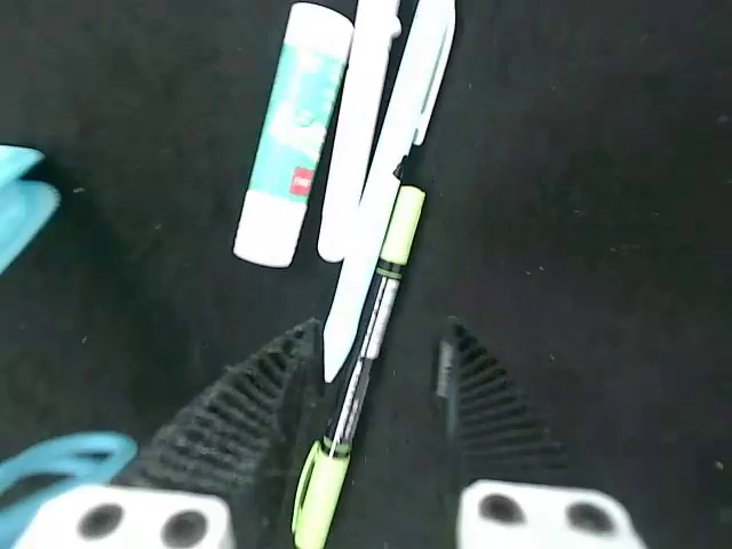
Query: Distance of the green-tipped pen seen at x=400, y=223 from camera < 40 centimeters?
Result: Yes.
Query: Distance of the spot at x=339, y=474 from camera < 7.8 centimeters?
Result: No.
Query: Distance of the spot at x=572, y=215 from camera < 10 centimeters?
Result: No.
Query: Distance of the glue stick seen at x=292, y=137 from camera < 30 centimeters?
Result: Yes.
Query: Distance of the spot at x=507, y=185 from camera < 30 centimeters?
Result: Yes.
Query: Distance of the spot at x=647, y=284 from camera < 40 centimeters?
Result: Yes.
